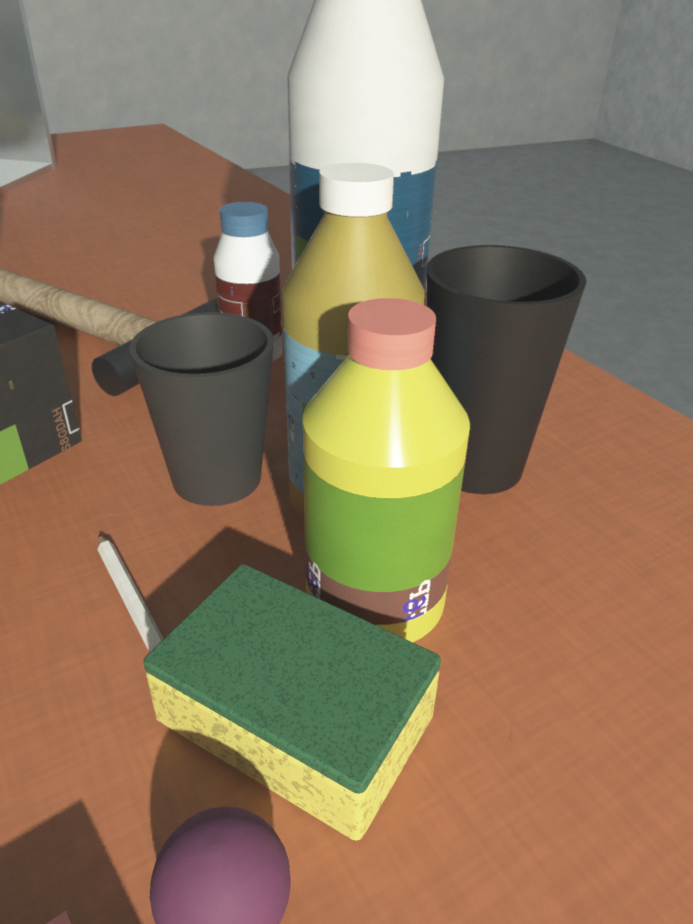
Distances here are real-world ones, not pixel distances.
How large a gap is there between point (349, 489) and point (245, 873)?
122 millimetres

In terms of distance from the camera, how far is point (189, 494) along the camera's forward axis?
0.373 m

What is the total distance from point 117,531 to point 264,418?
92mm

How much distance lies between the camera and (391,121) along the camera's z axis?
1.083 feet

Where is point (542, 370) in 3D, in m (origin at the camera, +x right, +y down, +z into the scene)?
(0.093, -0.043, 0.341)

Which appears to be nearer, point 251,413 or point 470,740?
point 470,740

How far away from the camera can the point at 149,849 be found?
0.771 feet

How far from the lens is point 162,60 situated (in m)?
3.320

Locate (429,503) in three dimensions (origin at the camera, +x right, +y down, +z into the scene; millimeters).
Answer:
(30, 15, 262)

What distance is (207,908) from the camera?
189mm

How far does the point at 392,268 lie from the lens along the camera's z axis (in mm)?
299

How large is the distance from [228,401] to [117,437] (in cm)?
12.3

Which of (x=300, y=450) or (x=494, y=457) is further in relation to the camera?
(x=494, y=457)

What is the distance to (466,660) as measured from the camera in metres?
0.299

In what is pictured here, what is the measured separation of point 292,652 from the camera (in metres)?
0.256

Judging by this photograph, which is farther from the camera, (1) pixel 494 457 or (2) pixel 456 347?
(1) pixel 494 457

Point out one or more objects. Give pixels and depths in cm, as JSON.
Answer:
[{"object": "ball", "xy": [221, 871], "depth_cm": 19.3}]

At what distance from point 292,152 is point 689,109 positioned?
4.252 metres
